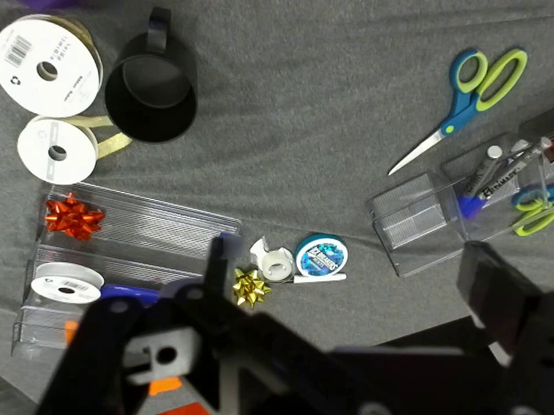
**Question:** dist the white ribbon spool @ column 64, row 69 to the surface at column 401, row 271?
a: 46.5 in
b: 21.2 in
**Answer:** b: 21.2 in

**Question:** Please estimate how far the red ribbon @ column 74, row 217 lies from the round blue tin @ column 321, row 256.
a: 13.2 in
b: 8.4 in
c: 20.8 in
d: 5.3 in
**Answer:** a: 13.2 in

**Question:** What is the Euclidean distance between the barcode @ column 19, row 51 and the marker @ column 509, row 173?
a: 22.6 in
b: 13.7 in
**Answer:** a: 22.6 in

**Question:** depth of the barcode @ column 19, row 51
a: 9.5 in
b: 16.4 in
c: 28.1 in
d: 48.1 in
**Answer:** b: 16.4 in

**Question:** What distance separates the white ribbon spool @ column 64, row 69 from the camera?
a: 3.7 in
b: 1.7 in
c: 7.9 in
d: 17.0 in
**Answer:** d: 17.0 in

